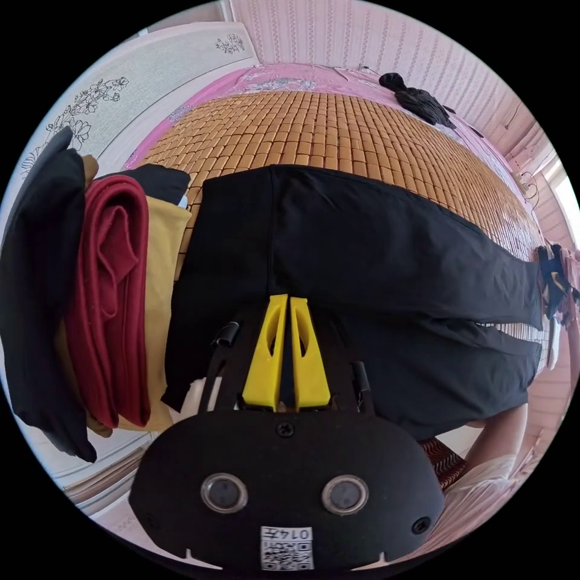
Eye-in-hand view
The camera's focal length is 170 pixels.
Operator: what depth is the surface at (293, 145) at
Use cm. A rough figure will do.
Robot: It's 23 centimeters away.
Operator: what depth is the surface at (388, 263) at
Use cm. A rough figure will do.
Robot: It's 17 centimeters away.
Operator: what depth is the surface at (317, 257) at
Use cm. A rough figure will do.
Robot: It's 18 centimeters away.
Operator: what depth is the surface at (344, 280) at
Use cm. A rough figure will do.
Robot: It's 17 centimeters away.
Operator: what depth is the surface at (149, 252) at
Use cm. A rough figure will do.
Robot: It's 11 centimeters away.
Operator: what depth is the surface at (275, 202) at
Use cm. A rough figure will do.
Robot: It's 19 centimeters away.
